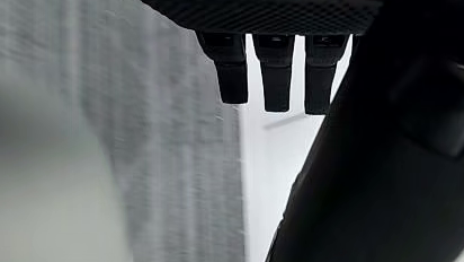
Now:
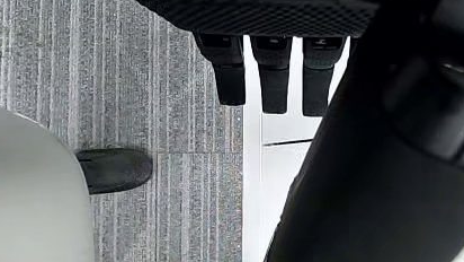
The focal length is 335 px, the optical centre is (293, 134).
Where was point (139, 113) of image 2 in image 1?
[138, 106]
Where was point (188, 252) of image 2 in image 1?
[193, 240]
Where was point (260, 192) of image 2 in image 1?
[260, 176]
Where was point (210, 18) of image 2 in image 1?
on the gripper
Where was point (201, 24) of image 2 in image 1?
on the gripper
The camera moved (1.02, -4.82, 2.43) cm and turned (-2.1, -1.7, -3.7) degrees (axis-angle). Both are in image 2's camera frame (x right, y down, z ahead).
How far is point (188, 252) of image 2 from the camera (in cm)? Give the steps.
Same point in image 1: (193, 240)
Lens distortion: small
With the camera's turn undone = (193, 240) rotated by (2.1, 1.7, 3.7) degrees = (199, 220)
Parallax in y = 220 - 252 = -32 px
Pixels from centre = 220 - 134 = 86 px
Depth = (focal length * move down - pixels from centre * move ahead) / parallax = (335 * (-4.82) - 86 * 2.43) / (-32) = (-1614.7 - 208.98) / (-32) = -1823.68 / (-32) = 57.0 cm
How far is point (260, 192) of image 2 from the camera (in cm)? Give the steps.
Same point in image 1: (260, 176)
Lens distortion: small
With the camera's turn undone = (260, 176) rotated by (2.1, 1.7, 3.7) degrees = (268, 162)
Parallax in y = 162 - 192 = -30 px
Pixels from centre = 162 - 134 = 28 px
Depth = (focal length * move down - pixels from centre * move ahead) / parallax = (335 * (-4.82) - 28 * 2.43) / (-30) = (-1614.7 - 68.04) / (-30) = -1682.74 / (-30) = 56.1 cm
